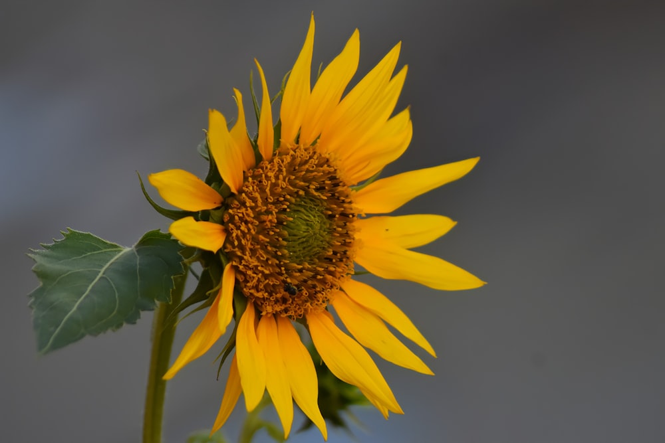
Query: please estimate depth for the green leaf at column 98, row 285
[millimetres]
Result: Roughly 335 millimetres.
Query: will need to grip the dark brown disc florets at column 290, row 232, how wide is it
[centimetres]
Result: Roughly 6.8 centimetres.
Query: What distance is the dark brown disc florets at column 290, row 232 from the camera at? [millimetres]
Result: Roughly 392 millimetres.
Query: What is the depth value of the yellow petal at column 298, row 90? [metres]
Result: Roughly 0.376 metres.
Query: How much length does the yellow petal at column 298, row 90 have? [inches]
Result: Roughly 2.0 inches.
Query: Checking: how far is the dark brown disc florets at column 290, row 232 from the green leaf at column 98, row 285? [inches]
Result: Roughly 3.4 inches.
